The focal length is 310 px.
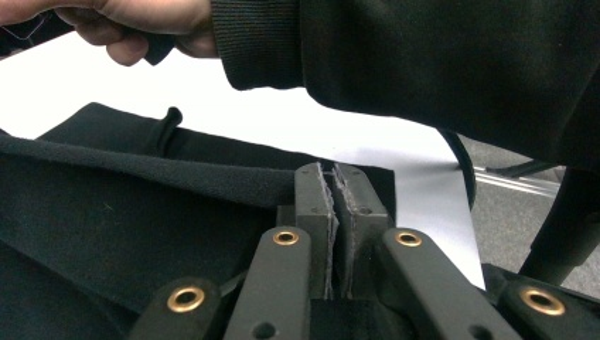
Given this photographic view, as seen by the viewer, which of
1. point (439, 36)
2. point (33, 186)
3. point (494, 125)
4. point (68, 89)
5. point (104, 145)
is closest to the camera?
point (439, 36)

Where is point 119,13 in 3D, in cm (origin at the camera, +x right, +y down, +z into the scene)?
(-9.2, -8.0, 15.5)

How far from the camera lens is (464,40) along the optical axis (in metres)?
0.142

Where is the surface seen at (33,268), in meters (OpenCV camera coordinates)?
(-0.165, 0.061, 0.189)

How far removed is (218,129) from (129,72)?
17.0 cm

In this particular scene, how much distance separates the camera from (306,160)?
0.903 feet

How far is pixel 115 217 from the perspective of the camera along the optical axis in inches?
8.20

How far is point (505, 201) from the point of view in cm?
117.8

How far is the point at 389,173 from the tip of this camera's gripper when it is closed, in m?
0.168

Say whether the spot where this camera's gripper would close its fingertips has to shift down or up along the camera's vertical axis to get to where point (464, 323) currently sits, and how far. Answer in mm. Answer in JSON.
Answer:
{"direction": "down", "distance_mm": 17}

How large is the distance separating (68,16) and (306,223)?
187mm

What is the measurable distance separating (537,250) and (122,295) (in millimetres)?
497

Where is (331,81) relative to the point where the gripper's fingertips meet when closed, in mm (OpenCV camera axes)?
(8, -57, 57)

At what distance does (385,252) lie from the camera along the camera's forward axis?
0.231 ft

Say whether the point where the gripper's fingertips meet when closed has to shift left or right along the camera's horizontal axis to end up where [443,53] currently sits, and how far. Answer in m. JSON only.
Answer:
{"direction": "right", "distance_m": 0.060}

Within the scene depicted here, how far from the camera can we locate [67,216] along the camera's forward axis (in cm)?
20.8

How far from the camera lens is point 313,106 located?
1.152 feet

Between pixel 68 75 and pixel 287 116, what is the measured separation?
0.274 metres

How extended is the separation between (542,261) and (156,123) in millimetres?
518

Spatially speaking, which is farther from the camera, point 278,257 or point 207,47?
point 207,47

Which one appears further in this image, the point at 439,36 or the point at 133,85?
the point at 133,85

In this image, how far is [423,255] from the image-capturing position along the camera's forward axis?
0.067 m

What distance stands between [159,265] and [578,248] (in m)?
0.486

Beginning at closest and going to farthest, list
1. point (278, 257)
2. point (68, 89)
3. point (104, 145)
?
point (278, 257) < point (104, 145) < point (68, 89)

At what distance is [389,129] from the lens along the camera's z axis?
32.6 centimetres

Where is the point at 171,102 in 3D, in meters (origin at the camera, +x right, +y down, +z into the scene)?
(-0.142, -0.075, 0.339)

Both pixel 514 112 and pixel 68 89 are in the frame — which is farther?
pixel 68 89
